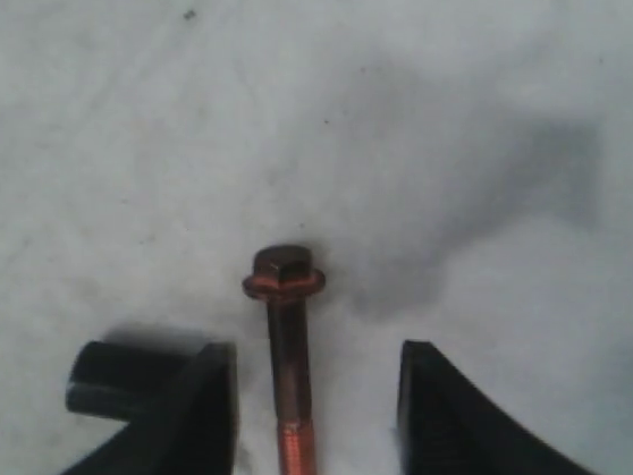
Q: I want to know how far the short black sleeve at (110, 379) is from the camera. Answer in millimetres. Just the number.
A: 146
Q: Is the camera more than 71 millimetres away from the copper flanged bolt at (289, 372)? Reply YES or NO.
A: YES.
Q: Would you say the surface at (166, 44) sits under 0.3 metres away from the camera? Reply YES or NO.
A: YES.
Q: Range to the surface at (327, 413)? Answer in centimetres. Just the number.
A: 16.1
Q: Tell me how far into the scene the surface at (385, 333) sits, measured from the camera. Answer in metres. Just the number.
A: 0.158
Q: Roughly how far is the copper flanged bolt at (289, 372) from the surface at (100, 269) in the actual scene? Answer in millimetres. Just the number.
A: 58
